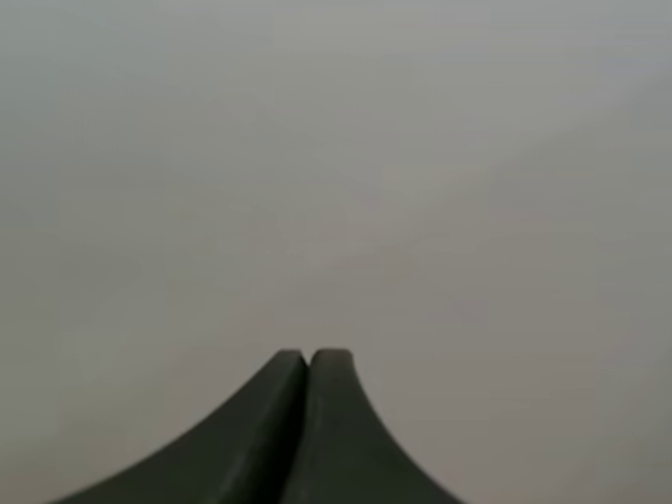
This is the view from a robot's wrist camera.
Is it pixel column 489, row 105 or pixel column 513, row 442 that's farther from the camera?
Answer: Pixel column 513, row 442
What distance separates pixel column 29, row 318 from the camera?
Answer: 443 mm
How far is pixel column 362, row 7 from pixel column 427, row 488?
Answer: 327 mm
